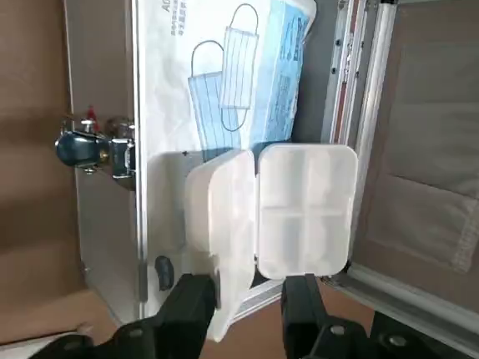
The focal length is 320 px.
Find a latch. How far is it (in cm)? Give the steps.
Location: (89, 149)
Edge pixels: (92, 173), (112, 118)
Span in pixels = sqrt((112 - 92)**2 + (173 - 118)**2) = 59 px
Physical span ~ 2.9 cm
Distance from the camera = focal length * physical span / span in pixels = 320 * 2.9 / 59 = 15.7 cm
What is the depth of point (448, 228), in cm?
23.9
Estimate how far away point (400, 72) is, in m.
0.251
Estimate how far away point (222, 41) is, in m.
0.190
